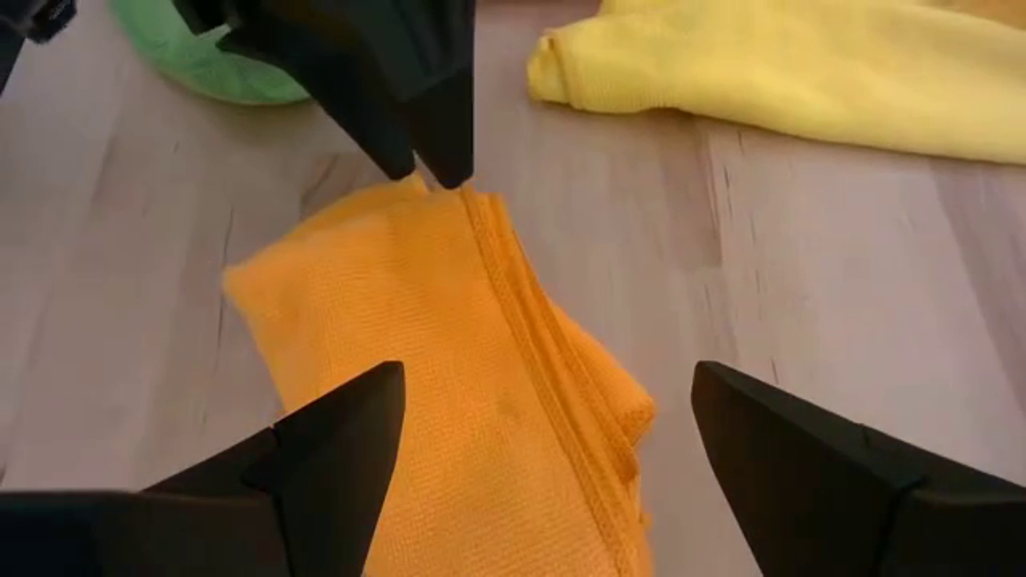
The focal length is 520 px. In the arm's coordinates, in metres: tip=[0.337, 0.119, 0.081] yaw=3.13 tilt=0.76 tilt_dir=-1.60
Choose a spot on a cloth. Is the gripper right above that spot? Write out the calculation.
Cloth: at (396, 281)
Where the gripper would land: (537, 427)
Gap right in the image ≈ -0.050 m
Gap up in the image ≈ 0.050 m
Image right, in the arm's axes = (cos(yaw), sin(yaw)) = (cos(3.13), sin(3.13)) = (-1.000, 0.012)
Image up, in the arm's axes = (-sin(yaw), cos(yaw)) = (-0.012, -1.000)
Move = gap right × image right + gap up × image up = -0.050 × (-1.000, 0.012) + 0.050 × (-0.012, -1.000) = (0.049, -0.051) m
Goal = tip + move = (0.337, 0.119) + (0.049, -0.051) = (0.386, 0.068) m
Length of the move = √(0.049² + (-0.051)²) = 0.071 m
Lined up (within 0.02 m)? 0.071 ≥ 0.02, so no
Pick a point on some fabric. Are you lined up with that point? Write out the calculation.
Fabric: at (233, 79)
Where the gripper would land: (537, 427)
Gap right in the image ≈ -0.138 m
Gap up in the image ≈ 0.156 m
Image right, in the arm's axes = (cos(yaw), sin(yaw)) = (cos(3.13), sin(3.13)) = (-1.000, 0.012)
Image up, in the arm's axes = (-sin(yaw), cos(yaw)) = (-0.012, -1.000)
Move = gap right × image right + gap up × image up = -0.138 × (-1.000, 0.012) + 0.156 × (-0.012, -1.000) = (0.136, -0.158) m
Goal = tip + move = (0.337, 0.119) + (0.136, -0.158) = (0.473, -0.039) m
Length of the move = √(0.136² + (-0.158)²) = 0.208 m
Lined up (within 0.02 m)? 0.208 ≥ 0.02, so no
